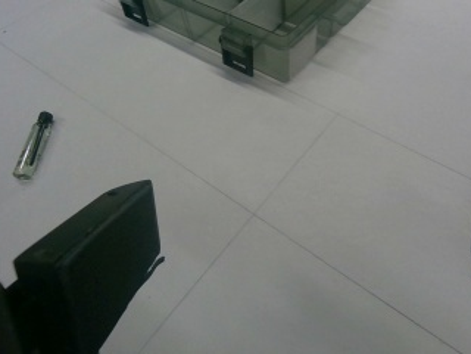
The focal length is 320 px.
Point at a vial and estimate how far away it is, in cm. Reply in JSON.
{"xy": [33, 146], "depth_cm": 20.8}
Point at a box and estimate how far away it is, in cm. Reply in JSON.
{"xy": [267, 34], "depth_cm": 20.6}
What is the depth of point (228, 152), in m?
0.208
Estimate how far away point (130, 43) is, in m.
0.271
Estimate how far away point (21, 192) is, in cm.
19.8
